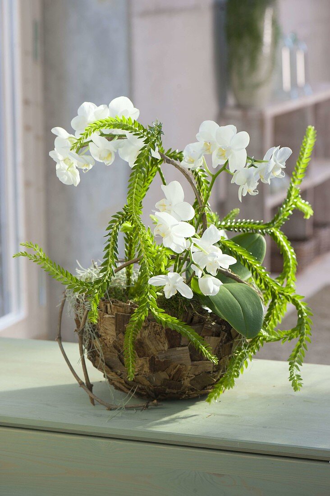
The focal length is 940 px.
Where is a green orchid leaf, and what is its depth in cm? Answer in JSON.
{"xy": [238, 308], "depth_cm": 139.0}
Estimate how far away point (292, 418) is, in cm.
145.8
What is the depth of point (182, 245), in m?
1.35
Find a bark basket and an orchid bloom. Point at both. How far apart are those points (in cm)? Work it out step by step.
Bark basket: pixel (160, 353), depth ≈ 143.3 cm
Orchid bloom: pixel (210, 252), depth ≈ 135.8 cm
Offset across the image ≈ 17.1 cm
Depth offset = 143.3 - 135.8 = 7.5 cm
Straight-line distance = √(offset across the image² + depth offset²) = √(17.1² + 7.5²) = 18.7 cm
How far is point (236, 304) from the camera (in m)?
1.39
